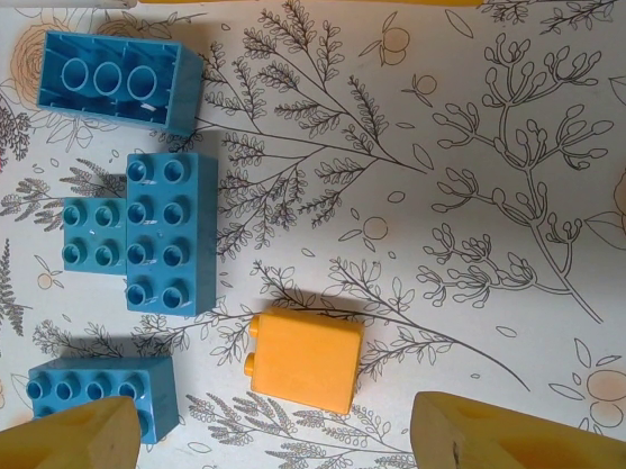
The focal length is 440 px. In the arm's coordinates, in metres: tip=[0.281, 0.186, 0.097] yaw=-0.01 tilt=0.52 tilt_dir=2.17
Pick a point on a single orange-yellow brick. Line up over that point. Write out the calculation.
Single orange-yellow brick: pixel (306, 361)
Spot straight below the gripper: (332, 341)
Error right in the picture: about -0.011 m
Error up in the picture: about -0.007 m
Picture right, in the arm's axes = (cos(yaw), sin(yaw)) = (cos(-0.01), sin(-0.01)) = (1.000, -0.010)
Picture up, in the arm's axes = (-sin(yaw), cos(yaw)) = (0.010, 1.000)
Move = error right * picture right + error up * picture up = -0.011 * (1.000, -0.010) + (-0.007) * (0.010, 1.000) = (-0.011, -0.007) m
New position = tip + move = (0.281, 0.186) + (-0.011, -0.007) = (0.270, 0.179) m
Distance to move = sqrt((-0.011)^2 + (-0.007)^2) = 0.013 m
Lined up before the move (within 0.02 m)? 0.013 < 0.02, so yes
